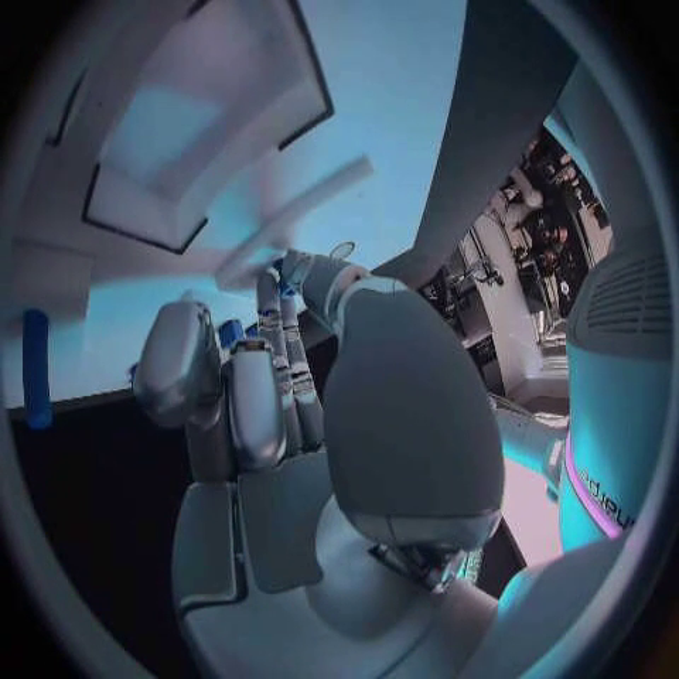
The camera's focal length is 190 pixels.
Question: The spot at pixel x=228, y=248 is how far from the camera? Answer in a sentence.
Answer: I'd estimate 0.093 meters.

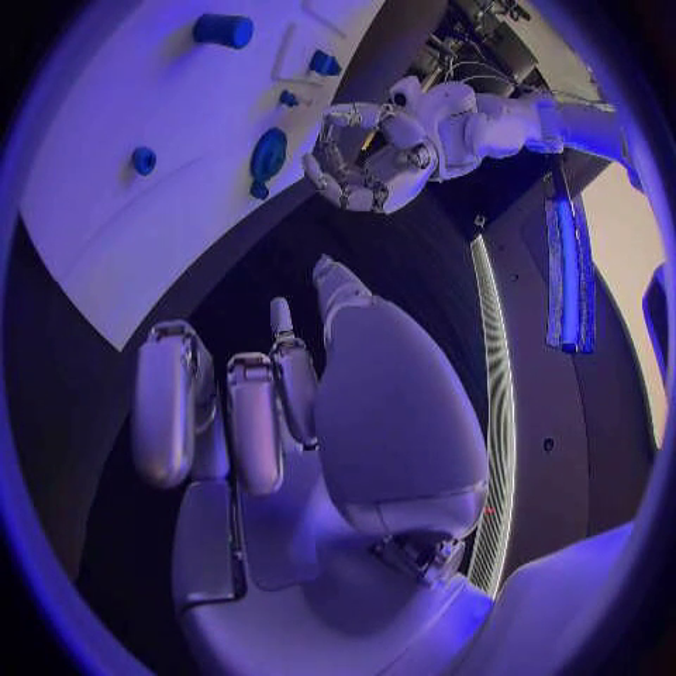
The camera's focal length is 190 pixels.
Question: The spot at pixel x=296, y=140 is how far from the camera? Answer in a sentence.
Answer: I'd estimate 0.233 meters.

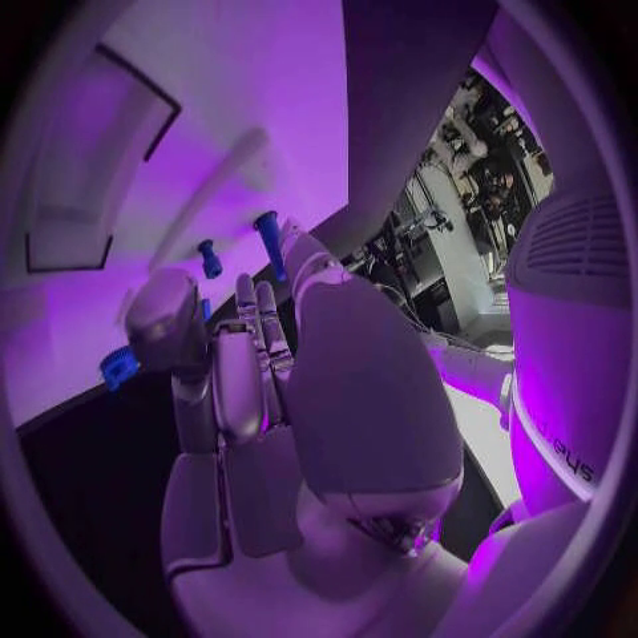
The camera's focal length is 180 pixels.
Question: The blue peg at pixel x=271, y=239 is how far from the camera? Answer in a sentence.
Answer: I'd estimate 0.126 meters.

